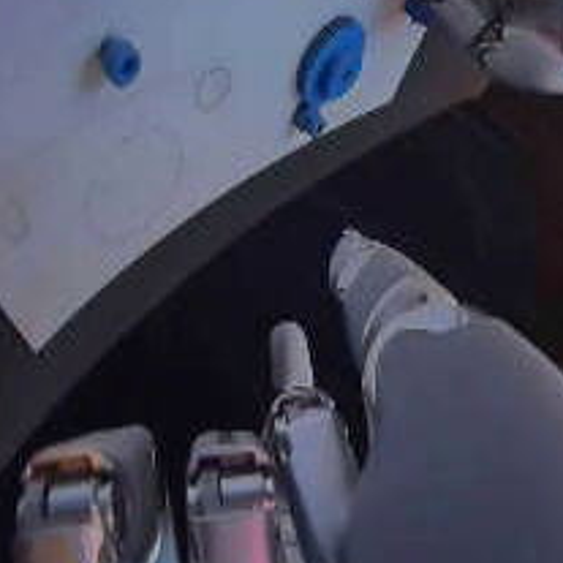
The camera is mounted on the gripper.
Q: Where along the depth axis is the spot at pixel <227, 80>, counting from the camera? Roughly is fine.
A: 216 mm.
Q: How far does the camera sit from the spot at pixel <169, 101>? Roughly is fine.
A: 195 mm.
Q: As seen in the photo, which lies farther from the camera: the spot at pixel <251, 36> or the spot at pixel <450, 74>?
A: The spot at pixel <450, 74>.
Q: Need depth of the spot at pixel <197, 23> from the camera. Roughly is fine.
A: 172 mm.
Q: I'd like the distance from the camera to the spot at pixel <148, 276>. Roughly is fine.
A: 301 mm.
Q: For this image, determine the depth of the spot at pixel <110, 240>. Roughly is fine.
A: 224 mm.
